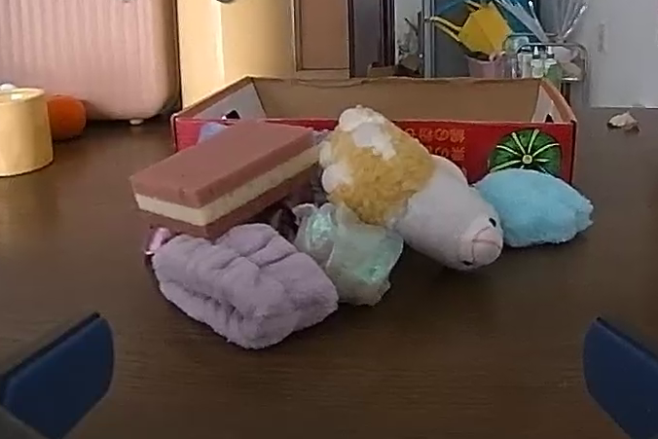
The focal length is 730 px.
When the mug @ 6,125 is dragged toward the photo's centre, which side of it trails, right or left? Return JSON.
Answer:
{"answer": "left"}
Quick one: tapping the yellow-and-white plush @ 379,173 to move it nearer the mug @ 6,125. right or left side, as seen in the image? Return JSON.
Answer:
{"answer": "right"}
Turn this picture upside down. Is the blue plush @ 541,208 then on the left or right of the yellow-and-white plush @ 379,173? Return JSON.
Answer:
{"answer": "left"}
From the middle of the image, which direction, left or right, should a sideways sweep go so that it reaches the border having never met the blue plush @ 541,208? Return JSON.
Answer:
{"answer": "left"}
